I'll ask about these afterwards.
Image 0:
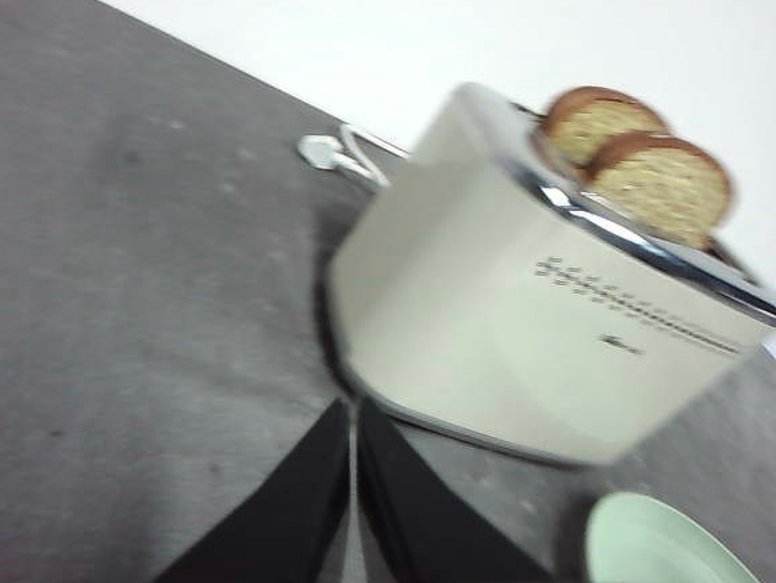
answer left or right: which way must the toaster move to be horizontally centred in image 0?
Left
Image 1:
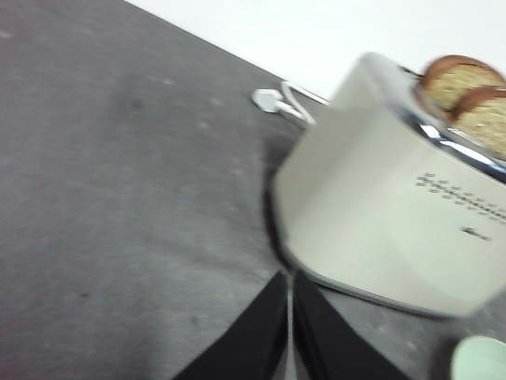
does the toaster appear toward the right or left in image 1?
Right
